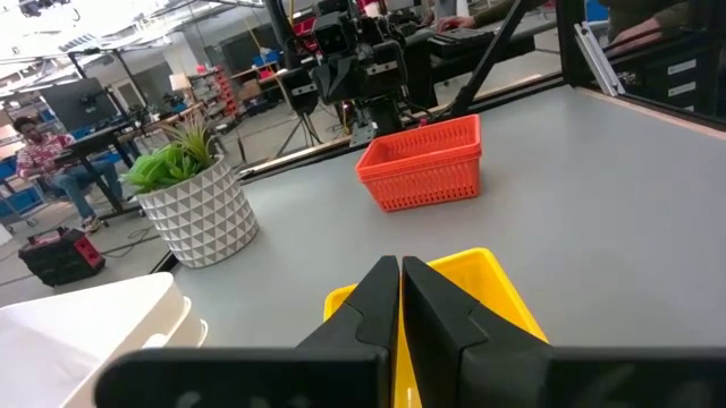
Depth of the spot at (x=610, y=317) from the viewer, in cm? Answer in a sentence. The z-distance from the camera to the spot at (x=610, y=317) is 24.9cm.
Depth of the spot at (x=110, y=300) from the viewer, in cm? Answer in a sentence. The z-distance from the camera to the spot at (x=110, y=300) is 26.1cm.
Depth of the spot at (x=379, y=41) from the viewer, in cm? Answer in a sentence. The z-distance from the camera to the spot at (x=379, y=41) is 54.7cm.
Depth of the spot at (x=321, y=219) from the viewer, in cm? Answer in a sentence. The z-distance from the camera to the spot at (x=321, y=219) is 51.1cm.
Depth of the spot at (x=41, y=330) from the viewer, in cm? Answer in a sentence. The z-distance from the camera to the spot at (x=41, y=330) is 29.5cm.
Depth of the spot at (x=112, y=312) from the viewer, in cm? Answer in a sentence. The z-distance from the camera to the spot at (x=112, y=312) is 27.1cm.
